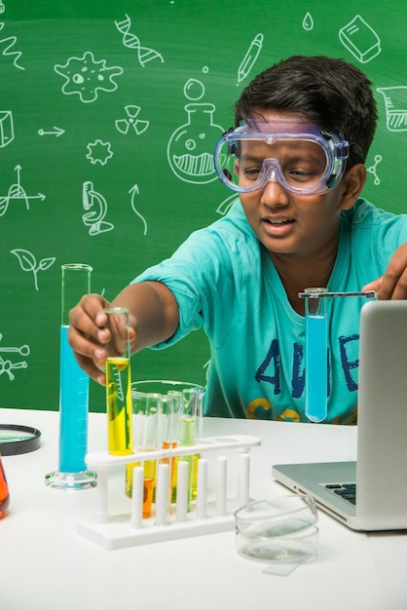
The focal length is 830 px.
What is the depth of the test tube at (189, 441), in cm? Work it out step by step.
Edges: (196, 389), (187, 511)
Real size ≈ 14.9 cm
Size in the image = √((196 − 187)² + (511 − 389)²) = 122 px
Distance from the camera = focal length × real size ÷ size in the image = 830 × 14.9 ÷ 122 = 101.4 cm
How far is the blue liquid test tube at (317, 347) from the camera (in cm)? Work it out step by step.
Edges: (315, 288), (316, 422)
Real size ≈ 18.2 cm
Size in the image = √((316 − 315)² + (422 − 288)²) = 134 px
Distance from the camera = focal length × real size ÷ size in the image = 830 × 18.2 ÷ 134 = 112.7 cm
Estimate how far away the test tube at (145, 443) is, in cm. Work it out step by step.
Edges: (155, 393), (144, 518)
Real size ≈ 15.0 cm
Size in the image = √((155 − 144)² + (518 − 393)²) = 125 px
Distance from the camera = focal length × real size ÷ size in the image = 830 × 15.0 ÷ 125 = 99.6 cm
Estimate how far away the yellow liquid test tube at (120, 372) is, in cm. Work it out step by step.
Edges: (115, 307), (121, 455)
Real size ≈ 17.7 cm
Size in the image = √((121 − 115)² + (455 − 307)²) = 148 px
Distance from the camera = focal length × real size ÷ size in the image = 830 × 17.7 ÷ 148 = 99.3 cm
